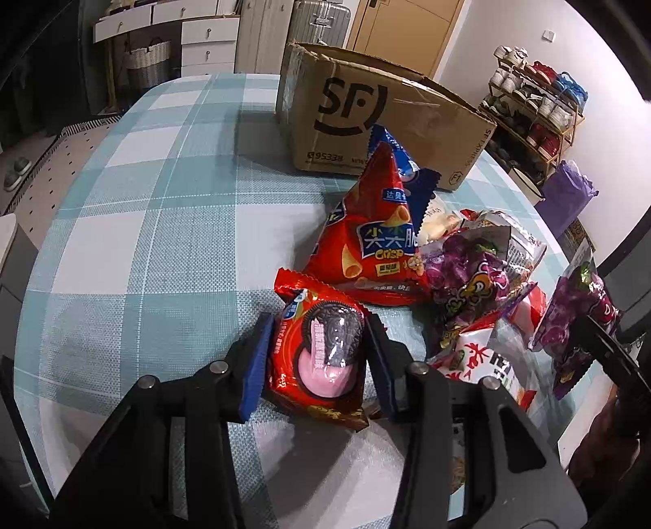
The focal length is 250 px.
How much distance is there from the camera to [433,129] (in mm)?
189

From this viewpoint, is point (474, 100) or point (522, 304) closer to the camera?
point (522, 304)

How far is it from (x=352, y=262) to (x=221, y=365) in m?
0.089

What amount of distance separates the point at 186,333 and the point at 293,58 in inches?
9.80

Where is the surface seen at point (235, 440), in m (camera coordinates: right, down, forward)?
(-0.040, 0.090, 0.093)

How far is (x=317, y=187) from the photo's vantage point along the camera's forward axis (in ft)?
0.698

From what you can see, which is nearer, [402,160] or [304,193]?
[402,160]

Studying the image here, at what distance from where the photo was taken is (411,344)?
14.4 centimetres

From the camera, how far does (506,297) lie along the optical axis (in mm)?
122

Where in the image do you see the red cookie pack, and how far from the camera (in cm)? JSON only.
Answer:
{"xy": [320, 358], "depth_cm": 9.6}

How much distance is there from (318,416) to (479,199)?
320 mm

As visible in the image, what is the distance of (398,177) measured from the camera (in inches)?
4.90

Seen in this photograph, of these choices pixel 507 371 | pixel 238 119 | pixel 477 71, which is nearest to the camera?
pixel 507 371

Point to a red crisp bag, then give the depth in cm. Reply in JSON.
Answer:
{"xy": [374, 240], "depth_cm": 13.4}

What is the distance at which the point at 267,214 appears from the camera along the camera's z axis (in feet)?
0.597

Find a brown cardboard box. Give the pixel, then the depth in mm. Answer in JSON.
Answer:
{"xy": [366, 118], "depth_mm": 176}

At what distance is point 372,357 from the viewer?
0.094 metres

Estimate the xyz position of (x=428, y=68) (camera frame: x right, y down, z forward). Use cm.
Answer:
(106.9, -182.8, 176.8)

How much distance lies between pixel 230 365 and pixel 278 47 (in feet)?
5.461

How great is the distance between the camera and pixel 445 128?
18.8cm
